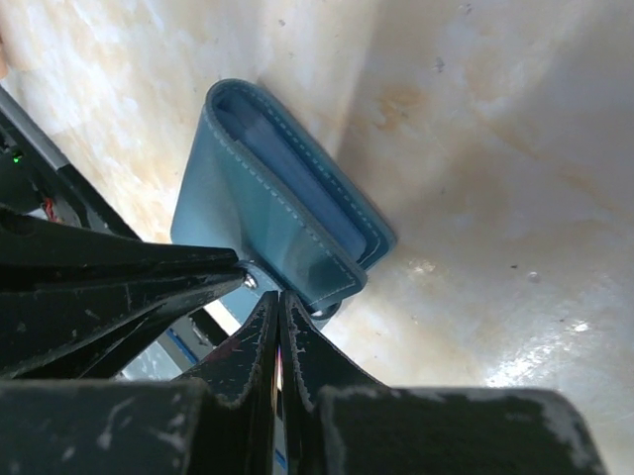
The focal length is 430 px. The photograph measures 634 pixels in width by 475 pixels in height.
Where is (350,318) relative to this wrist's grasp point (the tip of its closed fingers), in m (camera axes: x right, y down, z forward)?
(0.026, 0.010, 0.021)

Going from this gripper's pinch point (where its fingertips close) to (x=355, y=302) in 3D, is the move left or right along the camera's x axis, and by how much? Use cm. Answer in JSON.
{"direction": "right", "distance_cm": 2.7}

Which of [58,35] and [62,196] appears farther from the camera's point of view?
[62,196]

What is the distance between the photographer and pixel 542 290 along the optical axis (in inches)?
4.13

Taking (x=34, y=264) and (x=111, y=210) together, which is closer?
(x=34, y=264)

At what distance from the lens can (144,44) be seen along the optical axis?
6.73 inches

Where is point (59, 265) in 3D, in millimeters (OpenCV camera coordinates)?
(-65, 7, 104)

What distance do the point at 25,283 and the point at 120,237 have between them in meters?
0.032

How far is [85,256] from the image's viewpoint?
0.369 feet

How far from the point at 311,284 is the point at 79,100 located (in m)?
0.210

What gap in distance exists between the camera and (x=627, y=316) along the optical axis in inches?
3.70

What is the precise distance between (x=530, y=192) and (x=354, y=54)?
5.3 cm

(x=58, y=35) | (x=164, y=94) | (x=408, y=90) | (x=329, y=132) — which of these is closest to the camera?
(x=408, y=90)

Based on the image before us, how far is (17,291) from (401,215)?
101 mm

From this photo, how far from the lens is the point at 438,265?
12.4 cm

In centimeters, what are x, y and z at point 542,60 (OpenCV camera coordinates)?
(4.1, -3.3, 8.1)

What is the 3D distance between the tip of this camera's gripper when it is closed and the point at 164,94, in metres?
0.103

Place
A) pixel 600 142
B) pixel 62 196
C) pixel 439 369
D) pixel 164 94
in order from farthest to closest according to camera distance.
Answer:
pixel 62 196, pixel 164 94, pixel 439 369, pixel 600 142

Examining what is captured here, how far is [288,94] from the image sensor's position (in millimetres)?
129

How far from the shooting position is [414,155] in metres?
0.110

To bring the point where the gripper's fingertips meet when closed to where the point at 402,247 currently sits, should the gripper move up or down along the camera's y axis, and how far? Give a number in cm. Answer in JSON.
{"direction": "up", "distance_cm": 1.8}

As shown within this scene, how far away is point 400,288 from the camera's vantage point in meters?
0.140

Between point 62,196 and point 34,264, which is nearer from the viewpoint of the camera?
point 34,264

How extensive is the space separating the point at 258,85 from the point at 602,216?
0.330 feet

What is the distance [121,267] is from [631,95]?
124 mm

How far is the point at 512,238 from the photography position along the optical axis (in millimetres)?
103

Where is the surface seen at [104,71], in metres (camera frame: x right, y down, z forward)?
(-0.108, -0.084, 0.211)
